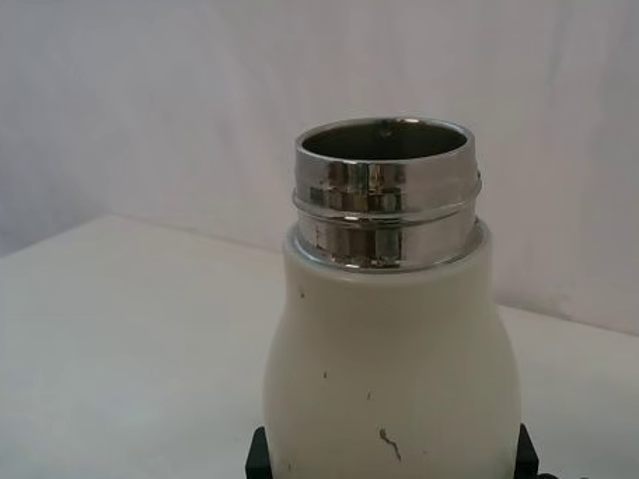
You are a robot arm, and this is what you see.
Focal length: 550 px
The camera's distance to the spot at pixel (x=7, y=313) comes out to 0.536 meters.
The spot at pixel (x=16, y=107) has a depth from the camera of 0.737 meters.
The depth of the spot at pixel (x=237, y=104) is 0.526 meters.
